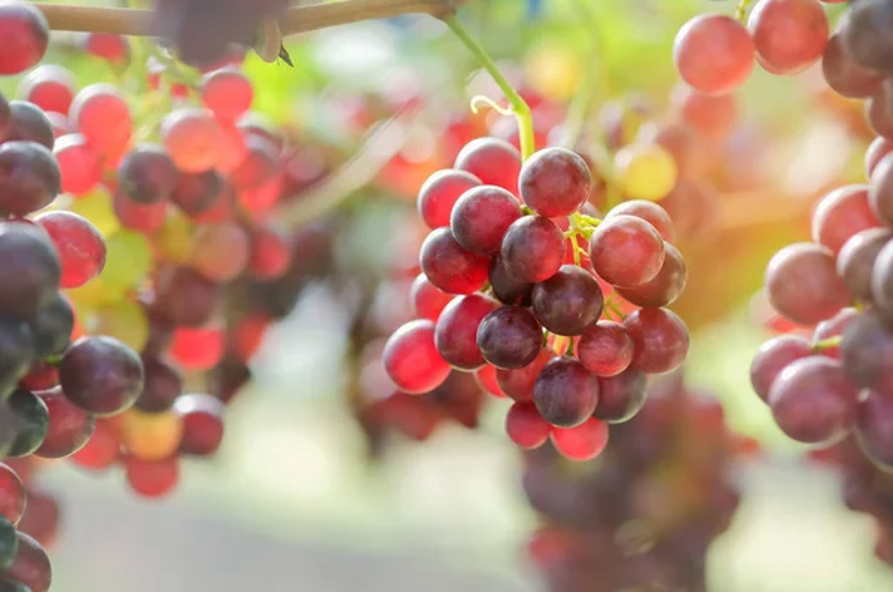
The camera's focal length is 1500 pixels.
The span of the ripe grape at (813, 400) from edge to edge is 22 millimetres.
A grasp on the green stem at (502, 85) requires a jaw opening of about 3 millimetres.
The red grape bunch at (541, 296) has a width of 91 millimetres.
